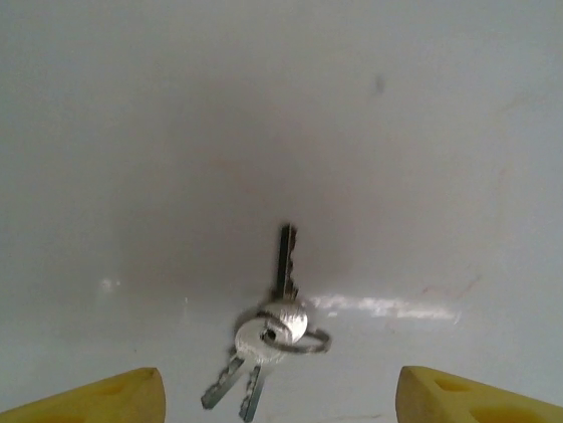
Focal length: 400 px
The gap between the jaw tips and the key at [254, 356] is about 40 mm.
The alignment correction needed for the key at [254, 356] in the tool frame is 8 mm left and 21 mm down.
